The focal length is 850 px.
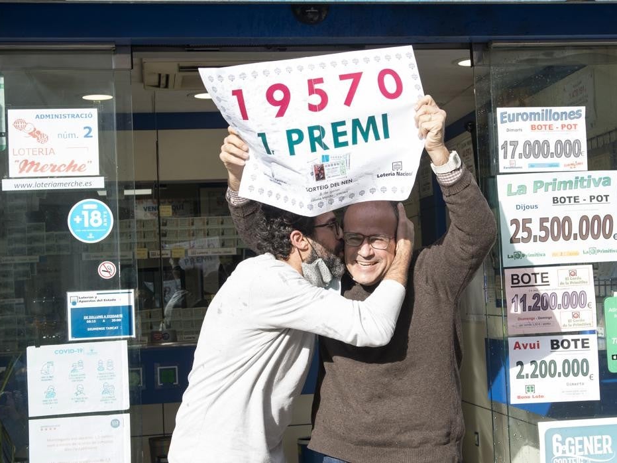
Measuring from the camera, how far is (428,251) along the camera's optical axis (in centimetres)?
313

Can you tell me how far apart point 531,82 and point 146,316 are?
400cm

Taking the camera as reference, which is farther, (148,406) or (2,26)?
(148,406)

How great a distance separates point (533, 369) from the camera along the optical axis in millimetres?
3731

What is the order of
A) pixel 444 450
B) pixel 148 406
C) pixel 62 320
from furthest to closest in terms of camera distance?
pixel 148 406 > pixel 62 320 > pixel 444 450

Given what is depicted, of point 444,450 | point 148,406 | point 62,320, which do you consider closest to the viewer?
point 444,450

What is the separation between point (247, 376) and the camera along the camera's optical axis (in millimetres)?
2992

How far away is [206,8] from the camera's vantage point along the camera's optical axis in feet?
11.5

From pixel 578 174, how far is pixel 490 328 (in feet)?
2.59

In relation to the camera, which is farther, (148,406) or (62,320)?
(148,406)

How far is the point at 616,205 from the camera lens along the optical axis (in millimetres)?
3802

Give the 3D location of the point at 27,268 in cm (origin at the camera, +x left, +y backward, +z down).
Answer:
(113, -342, 15)

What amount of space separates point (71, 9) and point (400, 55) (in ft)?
4.45

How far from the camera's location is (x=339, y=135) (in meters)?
3.05

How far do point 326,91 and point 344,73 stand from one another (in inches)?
3.6

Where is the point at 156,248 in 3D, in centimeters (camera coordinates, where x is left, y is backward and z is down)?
(124, -691, 14)

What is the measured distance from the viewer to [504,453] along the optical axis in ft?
12.3

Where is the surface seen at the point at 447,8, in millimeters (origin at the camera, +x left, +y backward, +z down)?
(-592, -3620, -947)

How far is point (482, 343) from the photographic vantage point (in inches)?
222

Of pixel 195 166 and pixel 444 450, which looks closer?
pixel 444 450

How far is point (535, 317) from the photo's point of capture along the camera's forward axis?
3727mm

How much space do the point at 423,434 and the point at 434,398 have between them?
129 mm

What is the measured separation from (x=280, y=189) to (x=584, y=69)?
1645 millimetres
